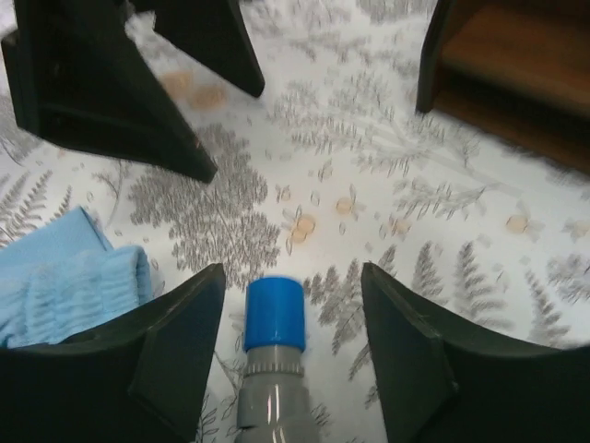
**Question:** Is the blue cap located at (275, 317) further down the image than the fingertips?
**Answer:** yes

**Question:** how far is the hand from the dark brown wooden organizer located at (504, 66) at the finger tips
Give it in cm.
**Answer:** 14.5 cm

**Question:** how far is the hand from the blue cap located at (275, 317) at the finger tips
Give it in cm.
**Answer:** 2.0 cm

